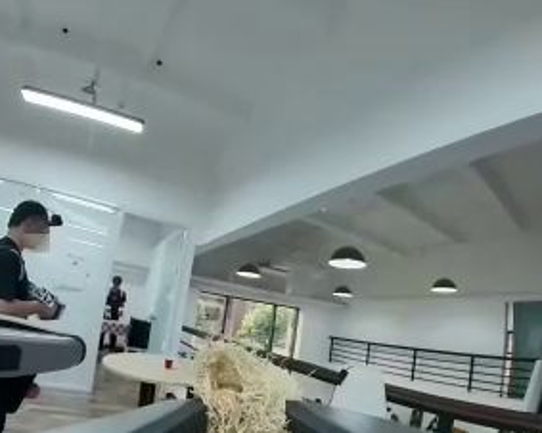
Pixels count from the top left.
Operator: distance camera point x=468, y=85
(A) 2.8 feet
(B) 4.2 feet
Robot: B
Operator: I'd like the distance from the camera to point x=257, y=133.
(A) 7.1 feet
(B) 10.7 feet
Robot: B
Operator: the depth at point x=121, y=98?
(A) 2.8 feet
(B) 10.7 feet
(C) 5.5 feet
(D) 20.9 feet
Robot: B
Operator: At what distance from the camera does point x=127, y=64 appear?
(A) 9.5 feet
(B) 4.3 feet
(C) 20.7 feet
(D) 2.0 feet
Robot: A
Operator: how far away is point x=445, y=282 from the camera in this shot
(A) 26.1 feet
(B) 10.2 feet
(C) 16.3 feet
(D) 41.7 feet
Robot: C
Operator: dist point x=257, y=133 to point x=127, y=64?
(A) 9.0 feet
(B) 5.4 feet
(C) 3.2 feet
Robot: B
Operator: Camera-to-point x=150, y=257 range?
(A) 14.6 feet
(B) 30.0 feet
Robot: A
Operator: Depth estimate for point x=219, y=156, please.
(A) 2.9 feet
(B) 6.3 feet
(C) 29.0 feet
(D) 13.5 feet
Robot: D
